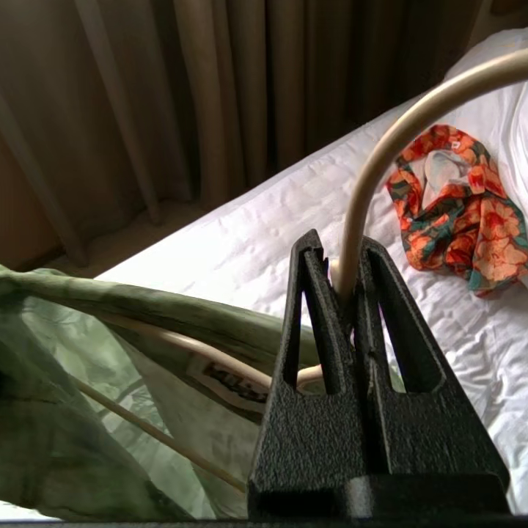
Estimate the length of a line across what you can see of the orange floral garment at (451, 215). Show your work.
Physical size: about 23.0 cm
Edges: (403, 240), (503, 189)
Size in the image = sqrt((503 - 403)^2 + (240 - 189)^2) = 112 px
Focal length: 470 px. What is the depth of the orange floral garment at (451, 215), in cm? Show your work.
Distance = focal length * physical size / size in the image = 470 * 23.0 / 112 = 96.5 cm
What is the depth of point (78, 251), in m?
1.890
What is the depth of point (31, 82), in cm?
148.5
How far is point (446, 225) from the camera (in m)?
0.935
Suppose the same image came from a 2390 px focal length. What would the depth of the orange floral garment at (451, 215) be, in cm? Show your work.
Distance = focal length * physical size / size in the image = 2390 * 23.0 / 112 = 490.8 cm
